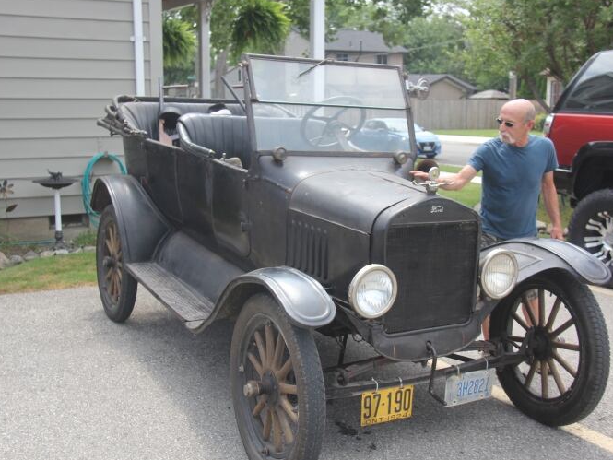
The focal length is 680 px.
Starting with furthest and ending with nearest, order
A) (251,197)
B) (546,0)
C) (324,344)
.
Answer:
(546,0), (324,344), (251,197)

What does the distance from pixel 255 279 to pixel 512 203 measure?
1.91 m

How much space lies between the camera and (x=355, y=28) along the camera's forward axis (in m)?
59.1

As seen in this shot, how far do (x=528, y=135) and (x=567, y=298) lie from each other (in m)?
1.13

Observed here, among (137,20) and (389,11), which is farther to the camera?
(389,11)

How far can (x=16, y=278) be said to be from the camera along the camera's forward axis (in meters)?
6.46

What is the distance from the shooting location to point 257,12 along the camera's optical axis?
12979mm

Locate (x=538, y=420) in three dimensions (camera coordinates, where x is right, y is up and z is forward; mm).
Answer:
(1268, -1042, 3730)

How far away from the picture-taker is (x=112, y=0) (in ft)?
26.0

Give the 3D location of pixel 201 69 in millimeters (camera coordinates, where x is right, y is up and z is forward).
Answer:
(-1893, 2889, 12264)

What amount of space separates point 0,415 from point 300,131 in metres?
2.33

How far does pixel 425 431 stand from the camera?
11.9 feet

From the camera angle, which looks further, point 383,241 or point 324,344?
point 324,344

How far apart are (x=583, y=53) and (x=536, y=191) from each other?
6805 millimetres

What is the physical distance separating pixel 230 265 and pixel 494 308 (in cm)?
170

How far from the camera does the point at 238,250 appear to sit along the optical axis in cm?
428

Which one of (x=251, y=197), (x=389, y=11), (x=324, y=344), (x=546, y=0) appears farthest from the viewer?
(x=389, y=11)

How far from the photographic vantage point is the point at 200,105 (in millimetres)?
6332

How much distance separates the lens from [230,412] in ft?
12.6

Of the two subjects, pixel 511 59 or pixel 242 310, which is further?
pixel 511 59

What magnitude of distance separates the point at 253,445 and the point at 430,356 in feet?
3.07

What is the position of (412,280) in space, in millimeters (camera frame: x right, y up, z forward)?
(505, -242, 3252)

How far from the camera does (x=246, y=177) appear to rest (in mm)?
4017
